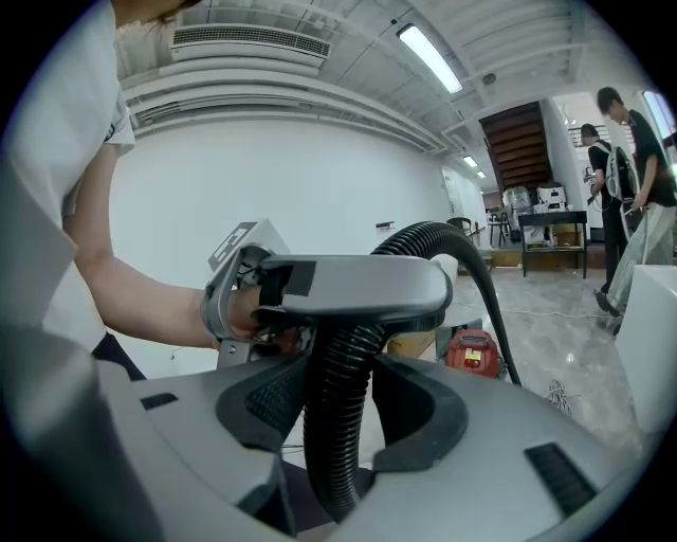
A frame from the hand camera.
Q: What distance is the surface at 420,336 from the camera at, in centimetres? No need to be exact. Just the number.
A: 104
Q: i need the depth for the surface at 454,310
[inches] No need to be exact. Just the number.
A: 59
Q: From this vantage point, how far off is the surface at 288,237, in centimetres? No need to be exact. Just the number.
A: 140
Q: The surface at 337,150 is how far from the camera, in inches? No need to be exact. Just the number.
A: 65
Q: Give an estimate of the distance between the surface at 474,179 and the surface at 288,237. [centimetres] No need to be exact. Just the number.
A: 786
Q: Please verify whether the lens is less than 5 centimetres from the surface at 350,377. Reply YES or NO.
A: NO
